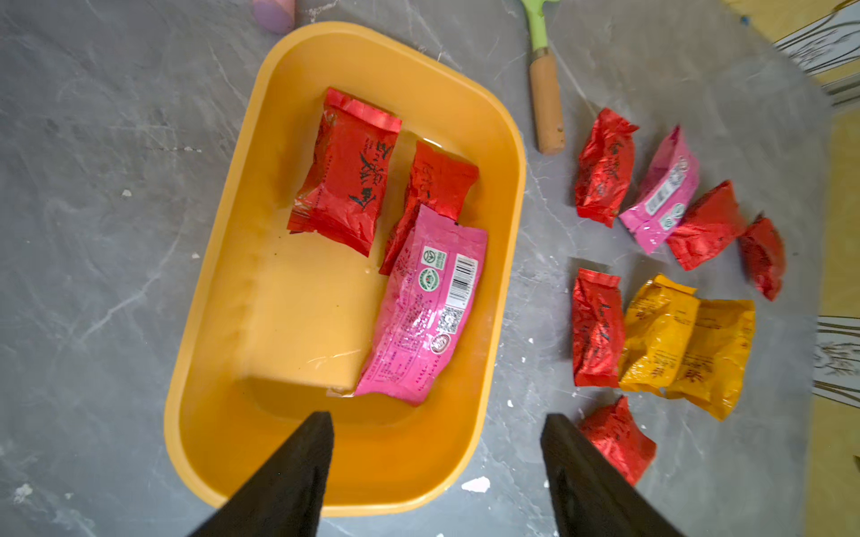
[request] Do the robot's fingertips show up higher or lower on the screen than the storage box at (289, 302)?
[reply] lower
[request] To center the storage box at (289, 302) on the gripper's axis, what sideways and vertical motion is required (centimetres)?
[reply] 10.0 to the left, then 3.1 down
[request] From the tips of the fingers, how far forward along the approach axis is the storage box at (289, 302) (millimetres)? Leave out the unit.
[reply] 113
